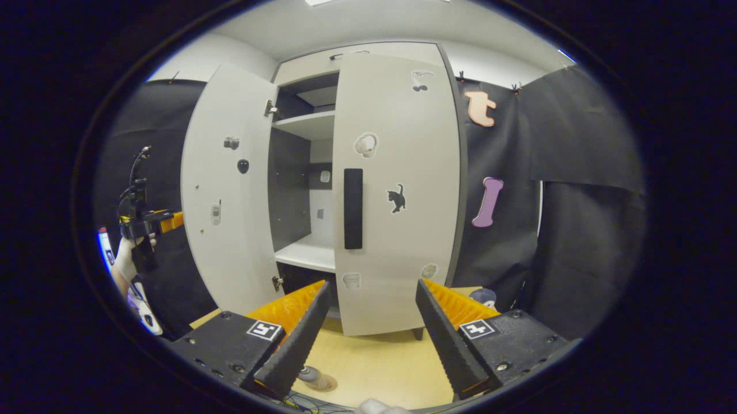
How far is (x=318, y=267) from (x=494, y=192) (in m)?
0.89

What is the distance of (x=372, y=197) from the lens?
13.04 inches

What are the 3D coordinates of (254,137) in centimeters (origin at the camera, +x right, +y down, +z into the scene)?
(-29.9, -21.9, 37.7)

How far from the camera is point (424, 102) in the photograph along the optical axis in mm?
306

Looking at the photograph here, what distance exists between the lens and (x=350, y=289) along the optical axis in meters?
0.36

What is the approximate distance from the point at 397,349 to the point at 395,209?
540 millimetres

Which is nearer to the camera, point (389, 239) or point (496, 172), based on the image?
point (389, 239)

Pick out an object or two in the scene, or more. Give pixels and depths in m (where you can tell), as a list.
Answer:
- dark handle (353, 209): 0.313 m
- white cabinet (314, 253): 0.556 m
- brown coaster (325, 383)

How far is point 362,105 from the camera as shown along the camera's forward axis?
0.30 metres

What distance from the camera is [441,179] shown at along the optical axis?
339 millimetres

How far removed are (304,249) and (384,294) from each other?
327 mm

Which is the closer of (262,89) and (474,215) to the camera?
(262,89)

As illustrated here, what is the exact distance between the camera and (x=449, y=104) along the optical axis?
307 mm

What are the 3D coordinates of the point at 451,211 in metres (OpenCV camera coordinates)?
(0.169, 0.001, 0.352)

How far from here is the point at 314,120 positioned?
1.454 ft

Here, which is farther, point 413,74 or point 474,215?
point 474,215

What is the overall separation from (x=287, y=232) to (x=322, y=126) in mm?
407

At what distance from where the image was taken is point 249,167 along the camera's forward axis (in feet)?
1.25
